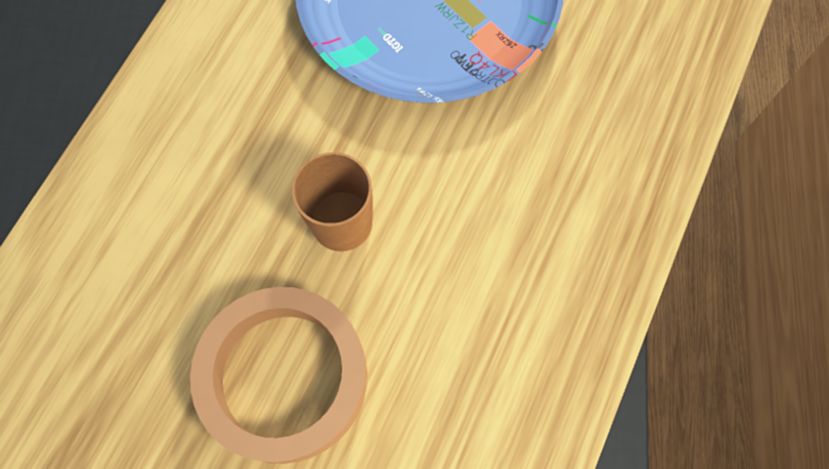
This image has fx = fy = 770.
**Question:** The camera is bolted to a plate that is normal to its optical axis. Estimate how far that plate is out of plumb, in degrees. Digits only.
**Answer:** 71

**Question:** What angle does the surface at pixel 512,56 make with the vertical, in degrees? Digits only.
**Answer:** 62

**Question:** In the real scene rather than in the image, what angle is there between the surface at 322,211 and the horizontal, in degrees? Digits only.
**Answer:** 0

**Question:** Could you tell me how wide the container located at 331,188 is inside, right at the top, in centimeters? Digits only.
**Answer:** 4

